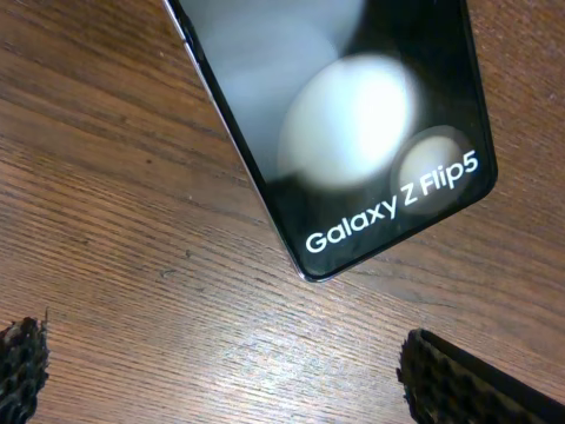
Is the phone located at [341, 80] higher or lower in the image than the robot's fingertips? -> Higher.
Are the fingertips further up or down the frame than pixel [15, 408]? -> Up.
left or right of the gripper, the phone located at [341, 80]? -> Right.
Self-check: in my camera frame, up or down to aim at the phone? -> Up.
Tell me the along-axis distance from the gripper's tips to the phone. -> Approx. 3.8 centimetres.
